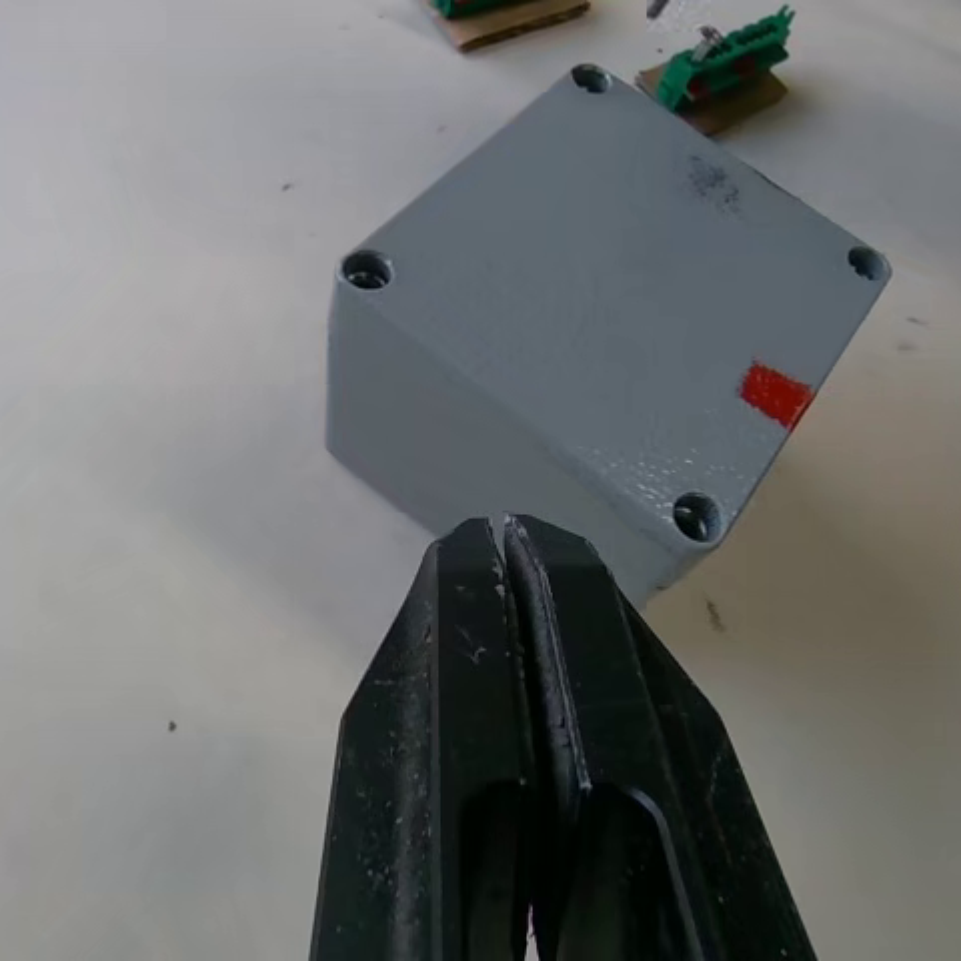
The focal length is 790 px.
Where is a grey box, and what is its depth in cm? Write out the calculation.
Location: (553, 331)
Edge pixels: (396, 216), (767, 468)
Span in the image = sqrt((767 - 396)**2 + (468 - 216)**2) = 448 px
Actual span ~ 7.2 cm
Distance = focal length * actual span / span in the image = 790 * 7.2 / 448 = 12.7 cm
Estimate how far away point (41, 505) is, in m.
0.16
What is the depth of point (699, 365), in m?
0.13
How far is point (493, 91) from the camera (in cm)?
22.4
